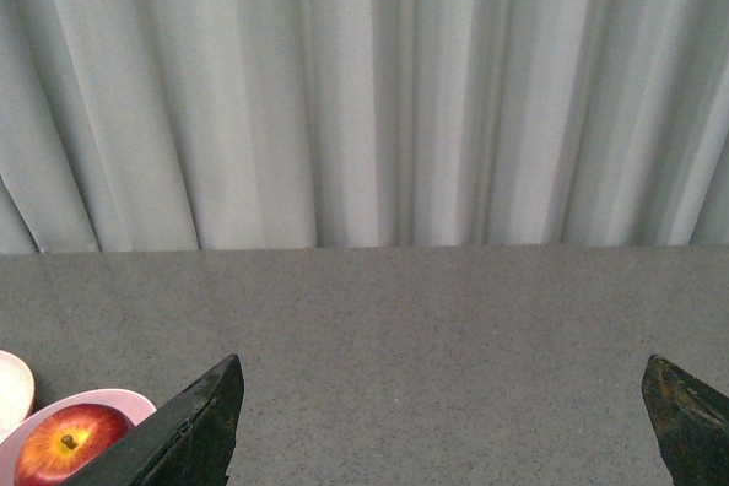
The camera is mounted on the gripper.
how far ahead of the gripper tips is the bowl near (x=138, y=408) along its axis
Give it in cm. 21.5 centimetres
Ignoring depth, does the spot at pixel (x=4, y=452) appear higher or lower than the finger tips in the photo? lower
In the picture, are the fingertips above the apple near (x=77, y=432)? yes
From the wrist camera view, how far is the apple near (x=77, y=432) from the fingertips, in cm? 32.6 centimetres
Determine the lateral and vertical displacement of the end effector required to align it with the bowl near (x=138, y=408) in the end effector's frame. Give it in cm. 22.5 centimetres to the left and 24.6 centimetres down
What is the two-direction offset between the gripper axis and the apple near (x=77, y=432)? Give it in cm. 21.9 centimetres to the left and 19.4 centimetres down
